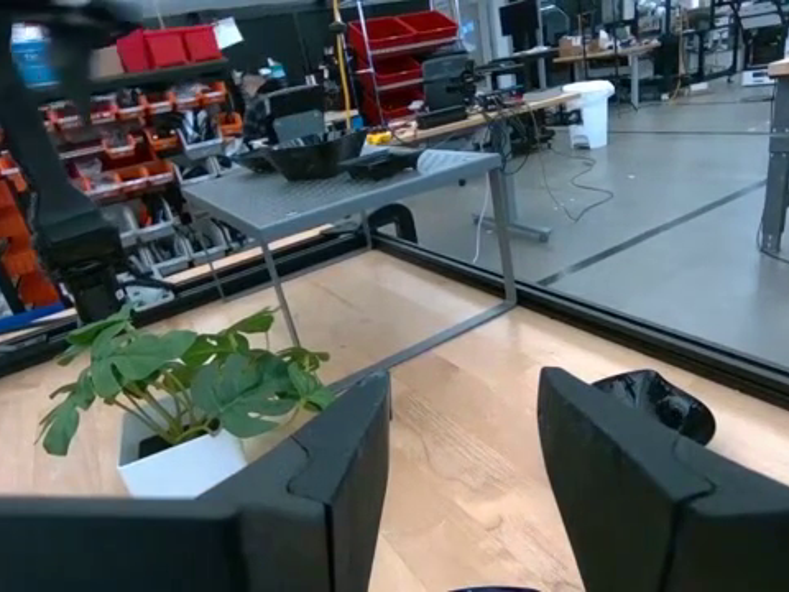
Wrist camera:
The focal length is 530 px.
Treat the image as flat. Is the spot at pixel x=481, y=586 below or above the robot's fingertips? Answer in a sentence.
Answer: In the image, the spot at pixel x=481, y=586 is below the robot's fingertips.
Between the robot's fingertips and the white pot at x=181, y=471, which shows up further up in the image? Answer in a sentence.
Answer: The robot's fingertips are further up in the image.
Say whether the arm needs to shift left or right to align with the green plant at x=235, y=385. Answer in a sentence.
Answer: Measured against the claw, the green plant at x=235, y=385 lies left.
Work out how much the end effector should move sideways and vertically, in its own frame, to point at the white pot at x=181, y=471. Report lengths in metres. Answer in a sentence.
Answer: The alignment correction needed for the white pot at x=181, y=471 in gripper coordinates is 0.150 metres left and 0.158 metres down.
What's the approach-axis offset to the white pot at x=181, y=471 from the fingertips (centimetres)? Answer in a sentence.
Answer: Moving straight along its axis, the tool tip reaches the level of the white pot at x=181, y=471 after 17.1 centimetres.
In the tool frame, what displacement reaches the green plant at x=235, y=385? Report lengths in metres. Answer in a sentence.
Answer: The hand-frame displacement from the fingertips to the green plant at x=235, y=385 is 0.108 metres left, 0.096 metres down and 0.168 metres forward.
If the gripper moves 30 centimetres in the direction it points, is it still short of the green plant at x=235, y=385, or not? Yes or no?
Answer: no
